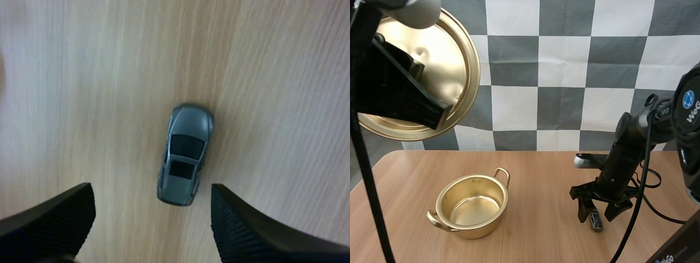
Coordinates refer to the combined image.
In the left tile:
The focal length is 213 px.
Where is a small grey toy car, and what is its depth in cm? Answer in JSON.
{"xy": [184, 154], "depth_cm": 12.4}
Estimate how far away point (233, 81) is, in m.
0.13
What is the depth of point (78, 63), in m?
0.14
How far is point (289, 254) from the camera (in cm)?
5.2
